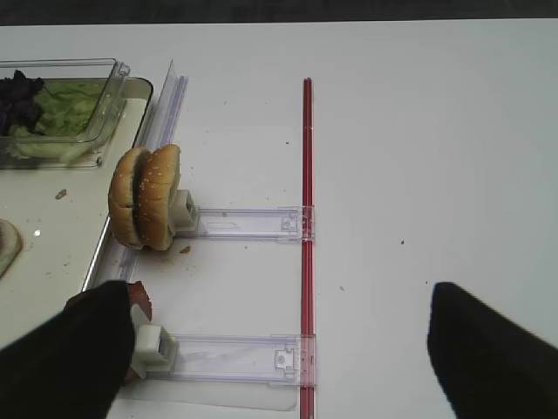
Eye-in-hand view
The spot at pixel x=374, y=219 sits 0.414 m from the camera.
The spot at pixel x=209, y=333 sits 0.350 m from the camera.
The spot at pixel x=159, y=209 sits 0.339 m from the camera.
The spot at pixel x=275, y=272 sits 0.382 m from the camera.
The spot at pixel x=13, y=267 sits 0.394 m from the camera.
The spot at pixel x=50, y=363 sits 0.080 m from the camera.
